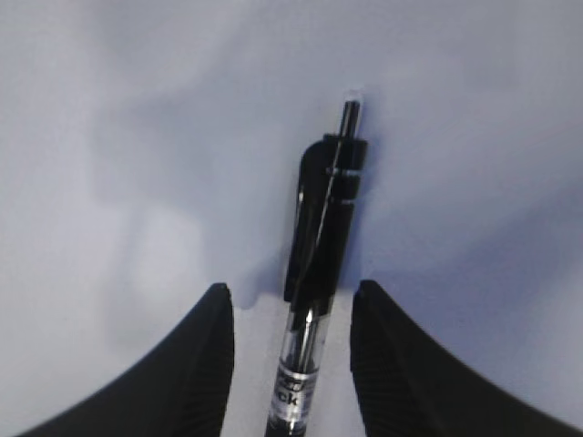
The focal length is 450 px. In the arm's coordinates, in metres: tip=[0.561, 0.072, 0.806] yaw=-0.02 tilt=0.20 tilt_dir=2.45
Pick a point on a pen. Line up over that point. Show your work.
Pen: pixel (318, 273)
Where the gripper would land: (289, 293)
Gap right in the picture: about 0.008 m
Gap up in the picture: about 0.007 m
Picture right, in the arm's axes = (cos(yaw), sin(yaw)) = (cos(-0.02), sin(-0.02)) = (1.000, -0.020)
Picture up, in the arm's axes = (-sin(yaw), cos(yaw)) = (0.020, 1.000)
Move = gap right * picture right + gap up * picture up = 0.008 * (1.000, -0.020) + 0.007 * (0.020, 1.000) = (0.008, 0.007) m
Target = tip + move = (0.561, 0.072) + (0.008, 0.007) = (0.569, 0.079) m
Distance to move = sqrt(0.008^2 + 0.007^2) = 0.011 m
Lined up to begin with (within 0.02 m)? 0.011 < 0.02, so yes
